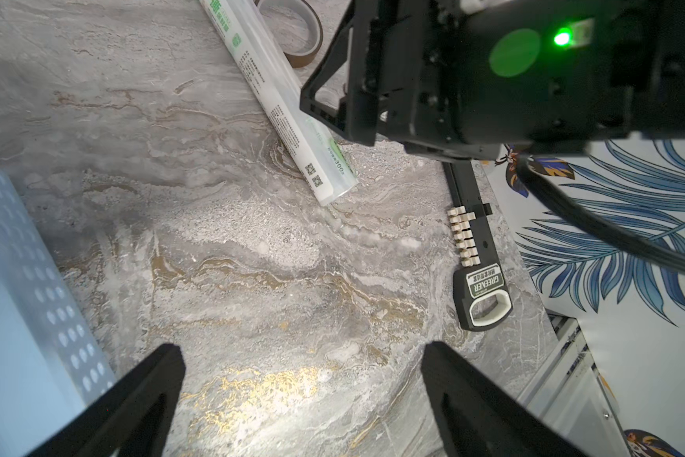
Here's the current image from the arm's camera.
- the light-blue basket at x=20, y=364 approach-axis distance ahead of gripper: 6 cm
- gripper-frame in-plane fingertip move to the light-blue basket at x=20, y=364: left 20 cm; down 9 cm
